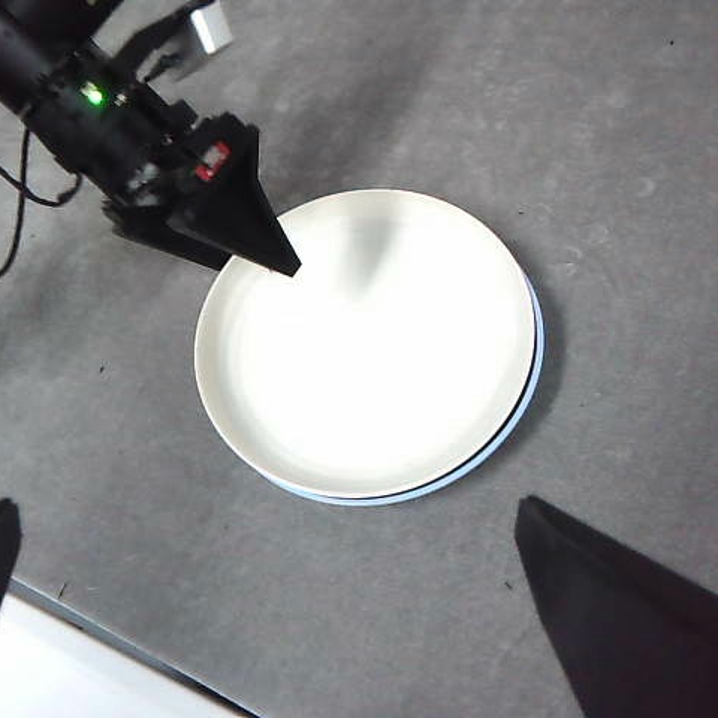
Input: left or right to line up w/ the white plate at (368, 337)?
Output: right
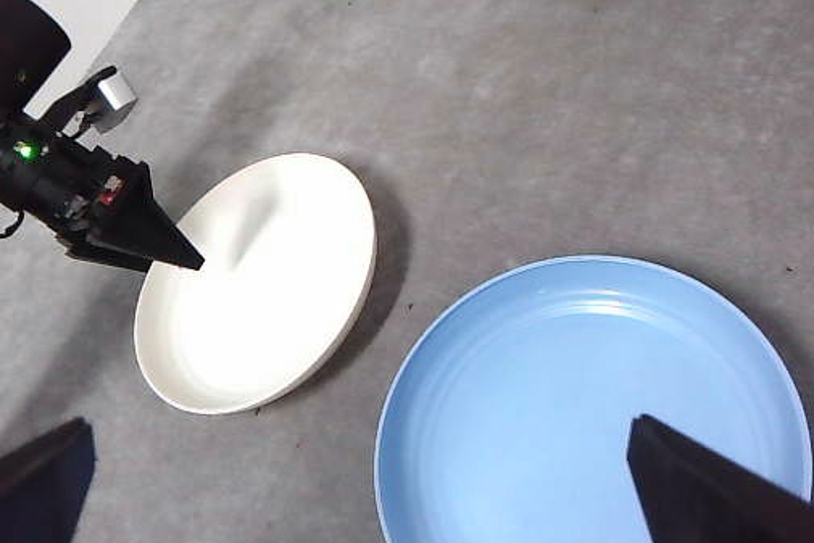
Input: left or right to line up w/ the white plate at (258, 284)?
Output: left
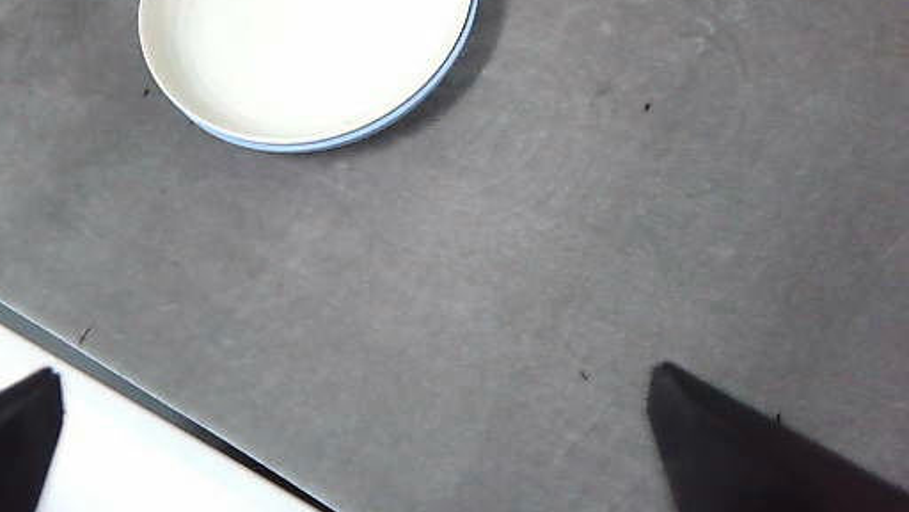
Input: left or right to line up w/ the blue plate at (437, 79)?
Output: right
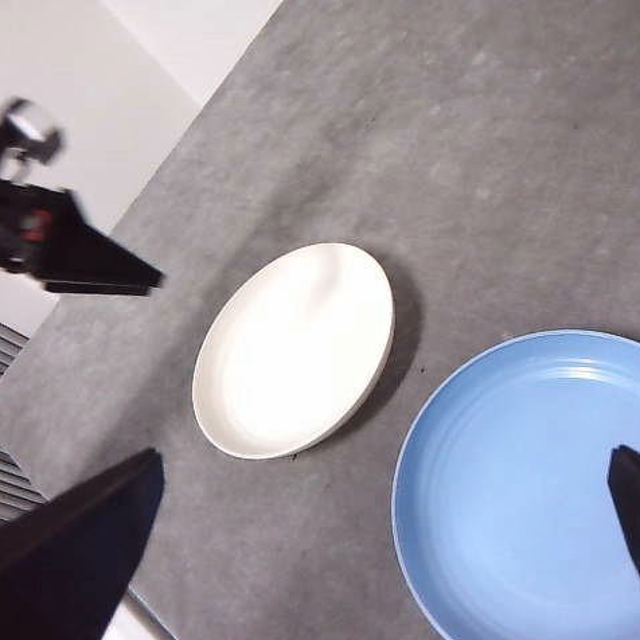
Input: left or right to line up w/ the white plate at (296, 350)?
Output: left
